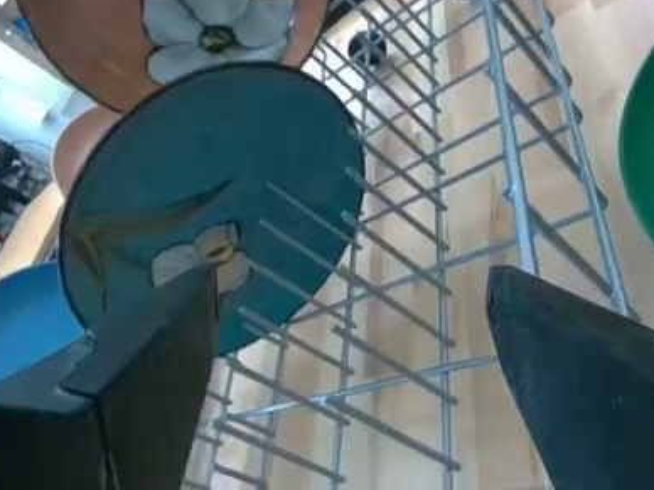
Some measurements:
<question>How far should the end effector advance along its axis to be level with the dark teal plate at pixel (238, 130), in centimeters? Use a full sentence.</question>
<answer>The dark teal plate at pixel (238, 130) lies ahead of the gripper tips, along the gripper axis, by 22.1 centimeters.</answer>
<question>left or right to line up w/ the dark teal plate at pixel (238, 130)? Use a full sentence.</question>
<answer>From the hand's current position, the dark teal plate at pixel (238, 130) is to the left.</answer>
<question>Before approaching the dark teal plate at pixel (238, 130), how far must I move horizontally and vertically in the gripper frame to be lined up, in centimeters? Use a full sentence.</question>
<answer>The gripper should go 5.1 centimeters to the left and 2.1 centimeters down.</answer>
